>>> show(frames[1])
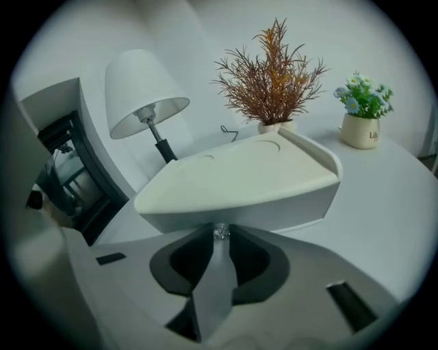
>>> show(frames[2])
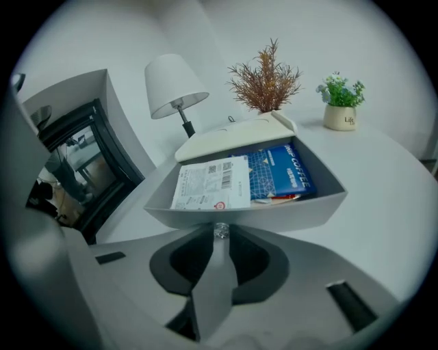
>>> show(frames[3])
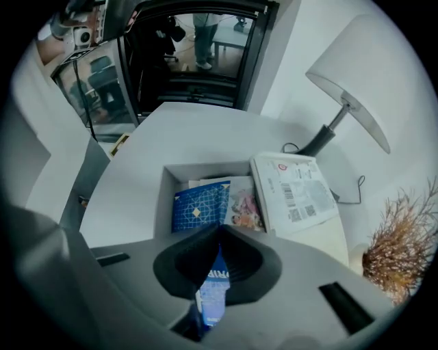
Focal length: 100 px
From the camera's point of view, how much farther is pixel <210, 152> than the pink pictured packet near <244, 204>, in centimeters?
Approximately 9.9 cm.
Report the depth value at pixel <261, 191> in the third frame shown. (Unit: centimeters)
Depth: 11.6 cm.
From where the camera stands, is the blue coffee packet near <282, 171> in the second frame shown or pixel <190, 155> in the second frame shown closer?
It's the blue coffee packet near <282, 171> in the second frame shown.
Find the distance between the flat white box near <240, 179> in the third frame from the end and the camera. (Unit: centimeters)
Close to 9.8 cm.
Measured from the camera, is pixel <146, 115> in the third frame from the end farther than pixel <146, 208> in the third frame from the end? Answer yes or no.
yes
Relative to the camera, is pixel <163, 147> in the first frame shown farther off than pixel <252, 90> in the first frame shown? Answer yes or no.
yes
